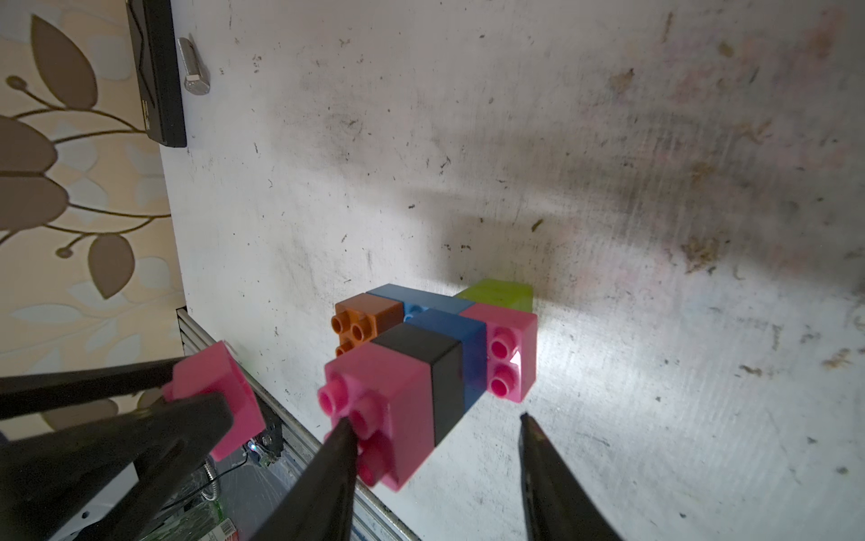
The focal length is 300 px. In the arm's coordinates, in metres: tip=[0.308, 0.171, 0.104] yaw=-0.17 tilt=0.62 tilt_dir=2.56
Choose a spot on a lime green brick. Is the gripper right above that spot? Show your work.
Lime green brick: pixel (491, 291)
Spot straight below the gripper: (501, 365)
Offset right in the picture ≈ -0.022 m
Offset up in the picture ≈ 0.017 m
Picture right, in the arm's axes = (cos(yaw), sin(yaw)) = (cos(-0.17), sin(-0.17)) = (0.986, -0.169)
Picture up, in the arm's axes = (-sin(yaw), cos(yaw)) = (0.169, 0.986)
Move = offset right · picture right + offset up · picture up = -0.022 · (0.986, -0.169) + 0.017 · (0.169, 0.986) = (-0.019, 0.020) m
Target = tip + move = (0.308, 0.171) + (-0.019, 0.020) = (0.289, 0.191) m
Length of the move = √((-0.019)² + 0.020²) = 0.028 m
Lined up (within 0.02 m)? 0.028 ≥ 0.02, so no
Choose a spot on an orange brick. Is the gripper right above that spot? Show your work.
Orange brick: pixel (367, 314)
Spot straight below the gripper: (501, 365)
Offset right in the picture ≈ -0.067 m
Offset up in the picture ≈ 0.012 m
Picture right, in the arm's axes = (cos(yaw), sin(yaw)) = (cos(-0.17), sin(-0.17)) = (0.986, -0.169)
Picture up, in the arm's axes = (-sin(yaw), cos(yaw)) = (0.169, 0.986)
Move = offset right · picture right + offset up · picture up = -0.067 · (0.986, -0.169) + 0.012 · (0.169, 0.986) = (-0.064, 0.023) m
Target = tip + move = (0.308, 0.171) + (-0.064, 0.023) = (0.244, 0.194) m
Length of the move = √((-0.064)² + 0.023²) = 0.068 m
Lined up (within 0.02 m)? 0.068 ≥ 0.02, so no
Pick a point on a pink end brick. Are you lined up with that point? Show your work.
Pink end brick: pixel (512, 325)
Spot straight below the gripper: (501, 365)
Offset right in the picture ≈ 0.002 m
Offset up in the picture ≈ 0.014 m
Picture right, in the arm's axes = (cos(yaw), sin(yaw)) = (cos(-0.17), sin(-0.17)) = (0.986, -0.169)
Picture up, in the arm's axes = (-sin(yaw), cos(yaw)) = (0.169, 0.986)
Move = offset right · picture right + offset up · picture up = 0.002 · (0.986, -0.169) + 0.014 · (0.169, 0.986) = (0.004, 0.013) m
Target = tip + move = (0.308, 0.171) + (0.004, 0.013) = (0.312, 0.184) m
Length of the move = √(0.004² + 0.013²) = 0.014 m
Lined up (within 0.02 m)? 0.014 < 0.02, so yes
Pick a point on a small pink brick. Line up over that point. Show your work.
Small pink brick: pixel (205, 373)
Spot straight below the gripper: (501, 365)
Offset right in the picture ≈ -0.112 m
Offset up in the picture ≈ -0.006 m
Picture right, in the arm's axes = (cos(yaw), sin(yaw)) = (cos(-0.17), sin(-0.17)) = (0.986, -0.169)
Picture up, in the arm's axes = (-sin(yaw), cos(yaw)) = (0.169, 0.986)
Move = offset right · picture right + offset up · picture up = -0.112 · (0.986, -0.169) + (-0.006) · (0.169, 0.986) = (-0.111, 0.013) m
Target = tip + move = (0.308, 0.171) + (-0.111, 0.013) = (0.197, 0.184) m
Length of the move = √((-0.111)² + 0.013²) = 0.112 m
Lined up to begin with (within 0.02 m)? 0.112 ≥ 0.02, so no
